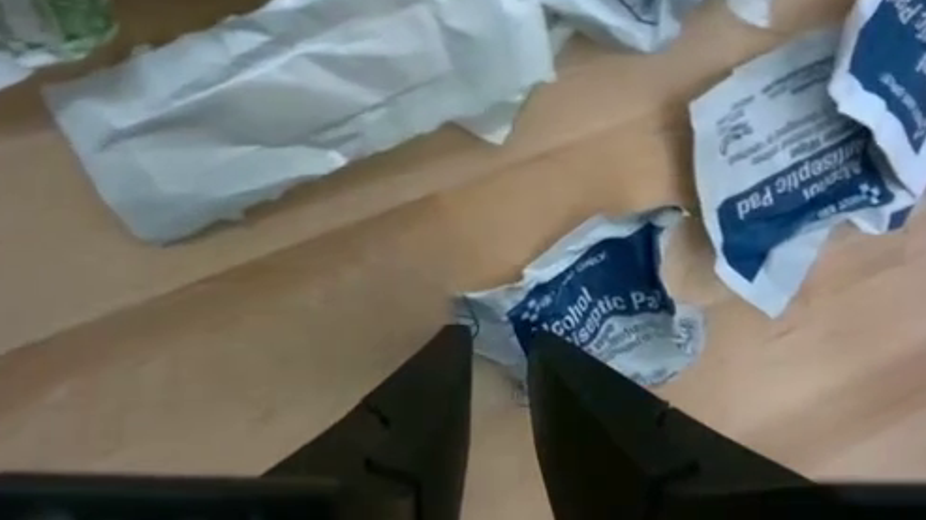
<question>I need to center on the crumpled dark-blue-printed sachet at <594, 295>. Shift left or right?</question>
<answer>Right.</answer>
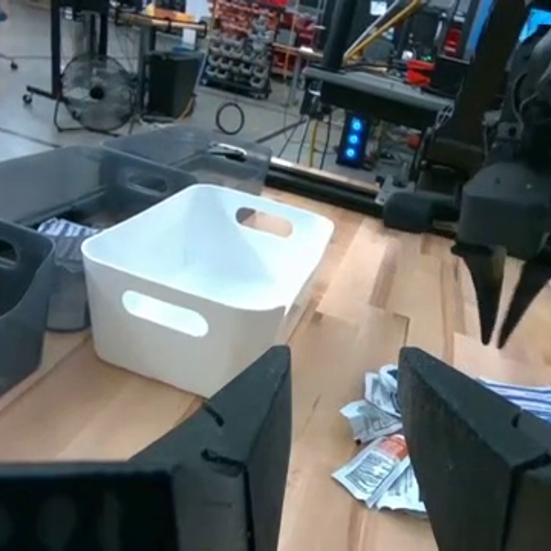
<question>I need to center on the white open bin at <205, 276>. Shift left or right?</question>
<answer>Left.</answer>
